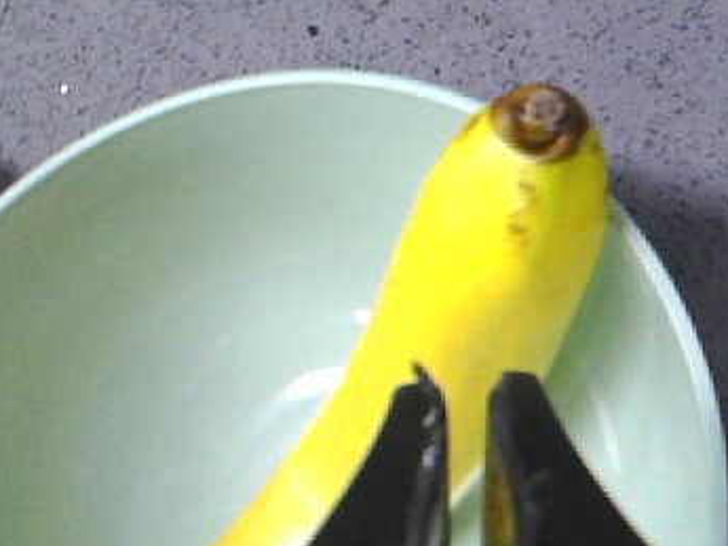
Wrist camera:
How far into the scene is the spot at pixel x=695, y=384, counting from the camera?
About 0.196m.

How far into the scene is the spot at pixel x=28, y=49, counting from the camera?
About 0.431m.

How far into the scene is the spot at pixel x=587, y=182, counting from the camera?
About 0.198m.

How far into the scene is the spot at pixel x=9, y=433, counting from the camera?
About 0.296m.

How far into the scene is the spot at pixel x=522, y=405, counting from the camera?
About 0.104m.

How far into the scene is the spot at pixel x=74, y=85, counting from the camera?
About 0.414m.

